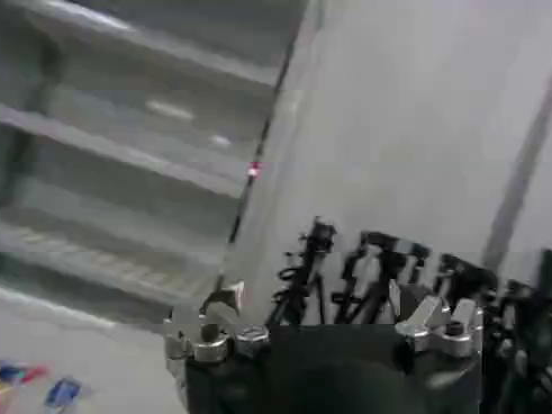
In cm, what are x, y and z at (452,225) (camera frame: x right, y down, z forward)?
(60.8, 6.4, 121.1)

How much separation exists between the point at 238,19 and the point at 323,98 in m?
0.34

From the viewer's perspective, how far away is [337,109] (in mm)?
1183

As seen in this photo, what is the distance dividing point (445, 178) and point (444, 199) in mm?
73

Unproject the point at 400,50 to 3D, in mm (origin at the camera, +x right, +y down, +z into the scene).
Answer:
(409, -513, 1170)

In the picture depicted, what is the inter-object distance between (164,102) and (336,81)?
1.770 ft

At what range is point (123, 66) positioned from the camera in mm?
1160

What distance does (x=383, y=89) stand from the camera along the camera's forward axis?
3.870 feet

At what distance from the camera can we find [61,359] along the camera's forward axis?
647 millimetres

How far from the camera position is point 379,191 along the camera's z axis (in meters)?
1.20

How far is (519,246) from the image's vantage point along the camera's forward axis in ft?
3.95

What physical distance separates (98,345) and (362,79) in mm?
1024

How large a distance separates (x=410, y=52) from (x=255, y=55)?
508 millimetres

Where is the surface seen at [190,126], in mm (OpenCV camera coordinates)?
(-257, -245, 1152)

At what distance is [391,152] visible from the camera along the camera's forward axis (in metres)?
1.20

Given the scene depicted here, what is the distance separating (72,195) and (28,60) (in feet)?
1.41

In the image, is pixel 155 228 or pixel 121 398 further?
pixel 155 228

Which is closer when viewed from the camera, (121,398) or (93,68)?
(121,398)

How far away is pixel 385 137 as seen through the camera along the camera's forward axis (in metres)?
1.19

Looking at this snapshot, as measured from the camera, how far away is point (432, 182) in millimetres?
1203
